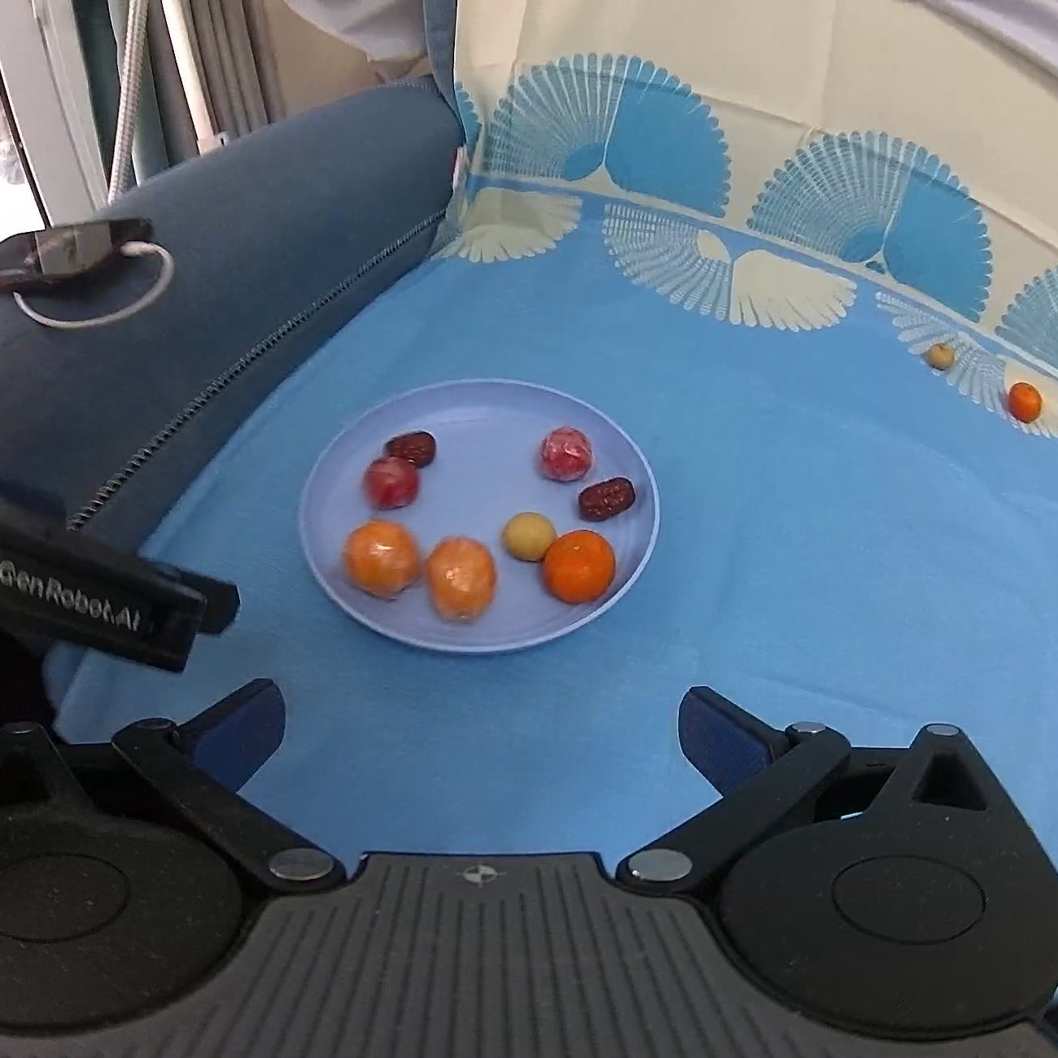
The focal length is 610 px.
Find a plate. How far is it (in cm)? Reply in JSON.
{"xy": [489, 427], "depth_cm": 39.2}
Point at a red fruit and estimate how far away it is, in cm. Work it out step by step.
Position in the image: (390, 483)
Edge pixels: (362, 483), (419, 483)
Apparent size = 419 - 362 = 57 px
Physical size ≈ 3.3 cm
Depth = focal length × physical size / apparent size = 610 × 3.3 / 57 = 35.3 cm
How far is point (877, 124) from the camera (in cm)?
38.9
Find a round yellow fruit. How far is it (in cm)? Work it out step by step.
Position in the image: (526, 534)
Edge pixels: (514, 557), (541, 515)
Apparent size = √((541 - 514)² + (557 - 515)²) = 50 px
Physical size ≈ 2.6 cm
Depth = focal length × physical size / apparent size = 610 × 2.6 / 50 = 31.7 cm
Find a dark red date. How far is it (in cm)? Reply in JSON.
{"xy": [611, 497], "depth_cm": 33.2}
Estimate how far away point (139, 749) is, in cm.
7.8
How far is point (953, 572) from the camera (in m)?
0.308
